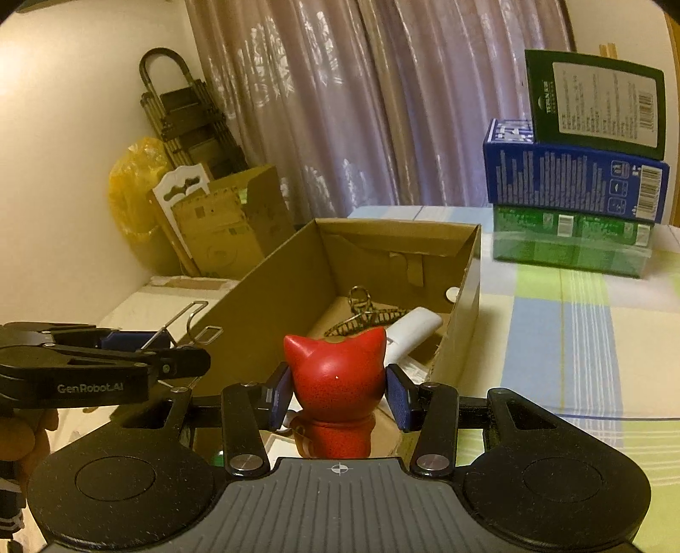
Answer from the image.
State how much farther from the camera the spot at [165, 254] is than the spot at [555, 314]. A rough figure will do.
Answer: Roughly 110 centimeters.
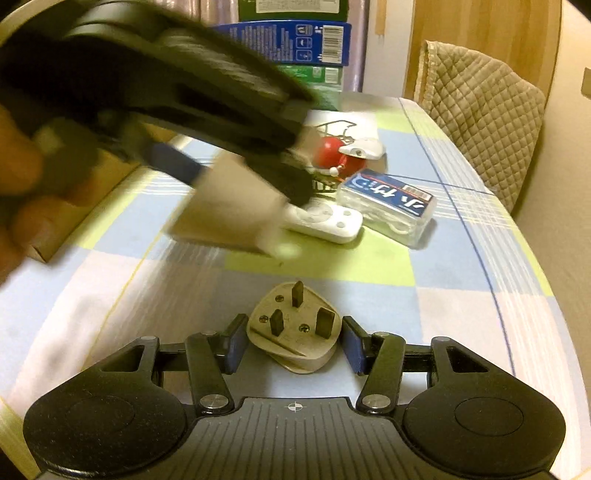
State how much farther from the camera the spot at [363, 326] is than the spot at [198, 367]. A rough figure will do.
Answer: Roughly 10 centimeters.
